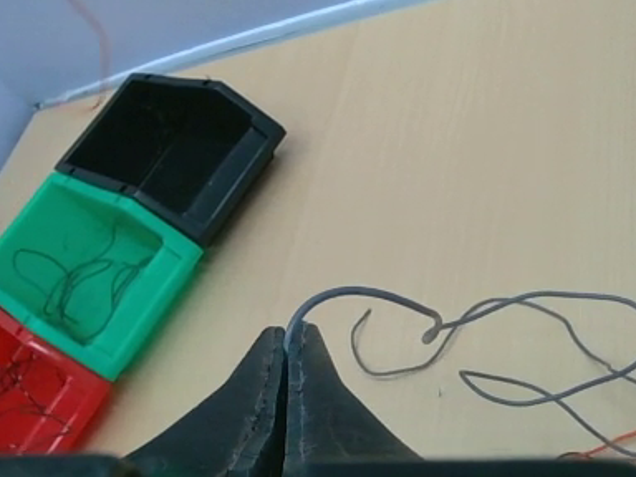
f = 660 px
Input: What's the z-distance of the surface at (x=592, y=58) from the camera (m)? Tell me briefly.
Output: The range from the camera to the surface at (x=592, y=58) is 0.459 metres.
Input: Give me the range from the camera to the surface at (x=448, y=390). (in m) Tell me briefly.
Output: The distance from the camera to the surface at (x=448, y=390) is 0.372 metres.
Input: If I'm looking through this camera, how far away is the surface at (x=376, y=328) (m)? Tell me briefly.
Output: The estimated depth of the surface at (x=376, y=328) from the camera is 0.420 metres.
